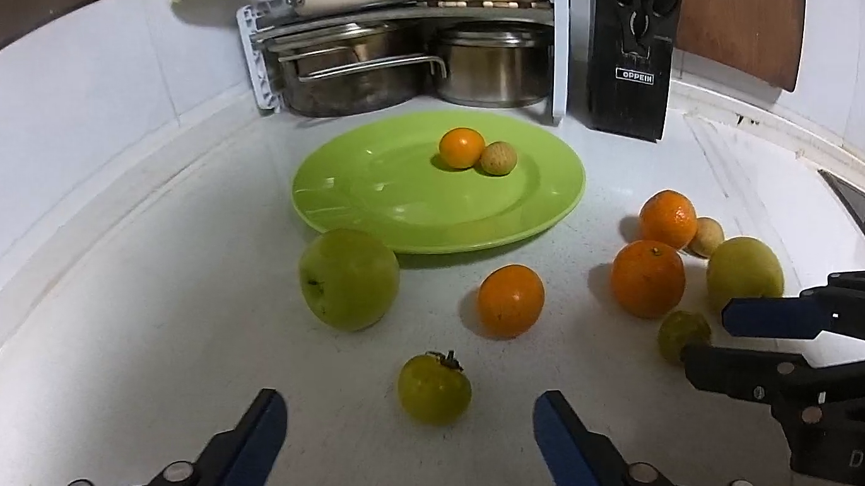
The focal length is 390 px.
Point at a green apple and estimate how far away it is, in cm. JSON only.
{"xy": [348, 272], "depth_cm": 17.0}
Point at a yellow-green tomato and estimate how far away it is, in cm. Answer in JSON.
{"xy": [432, 386], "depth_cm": 14.4}
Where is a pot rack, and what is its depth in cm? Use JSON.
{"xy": [257, 31], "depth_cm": 40.1}
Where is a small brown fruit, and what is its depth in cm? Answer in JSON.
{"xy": [499, 159], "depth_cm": 27.3}
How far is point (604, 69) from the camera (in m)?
0.313
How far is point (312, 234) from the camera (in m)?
0.263
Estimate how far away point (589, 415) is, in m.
0.150
